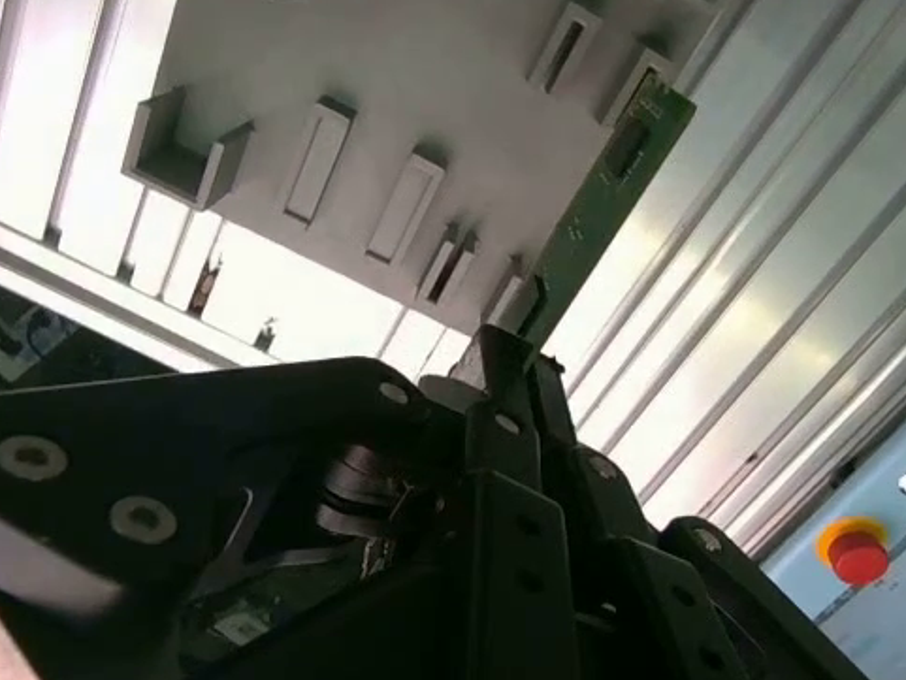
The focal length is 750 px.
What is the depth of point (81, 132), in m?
0.357
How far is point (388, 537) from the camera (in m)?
0.115
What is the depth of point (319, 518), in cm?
11.1
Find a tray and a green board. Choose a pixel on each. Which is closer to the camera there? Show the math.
Tray: pixel (390, 68), depth ~ 32.7 cm
Green board: pixel (609, 200), depth ~ 16.2 cm
Comparison: 16.2 < 32.7
Closer to the camera: green board
